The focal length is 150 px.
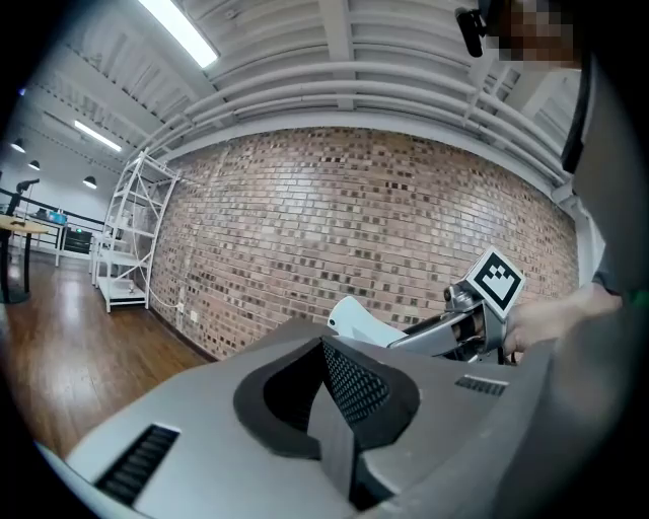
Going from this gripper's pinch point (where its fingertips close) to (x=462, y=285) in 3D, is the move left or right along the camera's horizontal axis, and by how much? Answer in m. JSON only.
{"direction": "right", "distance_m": 0.173}

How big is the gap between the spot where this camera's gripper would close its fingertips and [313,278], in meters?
0.913

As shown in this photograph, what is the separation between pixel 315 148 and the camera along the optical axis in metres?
1.155

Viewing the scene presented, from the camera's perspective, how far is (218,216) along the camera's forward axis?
1.236m

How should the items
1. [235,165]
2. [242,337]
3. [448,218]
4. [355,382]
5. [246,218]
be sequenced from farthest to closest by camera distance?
[235,165] → [246,218] → [242,337] → [448,218] → [355,382]

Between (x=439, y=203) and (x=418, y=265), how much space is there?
507mm

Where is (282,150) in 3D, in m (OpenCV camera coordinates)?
(-0.388, -1.009, 1.212)

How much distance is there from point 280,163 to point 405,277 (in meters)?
1.350

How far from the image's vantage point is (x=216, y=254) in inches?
46.65

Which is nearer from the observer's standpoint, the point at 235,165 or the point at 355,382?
the point at 355,382

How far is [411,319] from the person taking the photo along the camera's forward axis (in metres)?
0.879

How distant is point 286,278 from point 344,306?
2.923ft

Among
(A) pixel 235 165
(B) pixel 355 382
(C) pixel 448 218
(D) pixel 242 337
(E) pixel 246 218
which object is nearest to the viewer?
(B) pixel 355 382

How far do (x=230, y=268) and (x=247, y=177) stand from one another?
0.836m

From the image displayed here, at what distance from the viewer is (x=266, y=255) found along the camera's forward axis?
3.593ft

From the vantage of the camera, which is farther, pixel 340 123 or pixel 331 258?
pixel 340 123

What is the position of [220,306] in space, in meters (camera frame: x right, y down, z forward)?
(-0.875, 0.398, 1.116)

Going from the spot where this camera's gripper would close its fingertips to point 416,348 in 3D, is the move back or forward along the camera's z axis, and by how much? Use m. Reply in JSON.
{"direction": "forward", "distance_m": 0.032}

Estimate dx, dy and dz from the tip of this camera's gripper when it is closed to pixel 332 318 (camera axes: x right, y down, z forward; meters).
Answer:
(0.003, 0.028, 0.092)

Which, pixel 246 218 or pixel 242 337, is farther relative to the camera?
pixel 246 218

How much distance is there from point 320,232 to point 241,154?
49.94 inches

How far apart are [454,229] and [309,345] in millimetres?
1268

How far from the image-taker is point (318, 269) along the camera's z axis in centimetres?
101.8

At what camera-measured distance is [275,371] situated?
0.061 metres

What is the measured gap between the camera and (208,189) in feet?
4.346

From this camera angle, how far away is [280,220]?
1.113 metres

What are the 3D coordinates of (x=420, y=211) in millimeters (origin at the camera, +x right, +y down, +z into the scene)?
(676, -341, 952)
